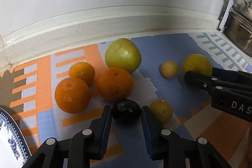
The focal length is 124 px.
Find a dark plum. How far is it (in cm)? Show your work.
Position in the image: (126, 111)
Edge pixels: (124, 124), (128, 99)
Span in pixels = √((128 - 124)² + (124 - 99)²) = 25 px
Actual span ≈ 2.5 cm
Distance = focal length · actual span / span in pixels = 124 · 2.5 / 25 = 12.4 cm
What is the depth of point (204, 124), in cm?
13.0
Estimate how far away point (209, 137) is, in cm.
11.7
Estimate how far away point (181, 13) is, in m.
0.290
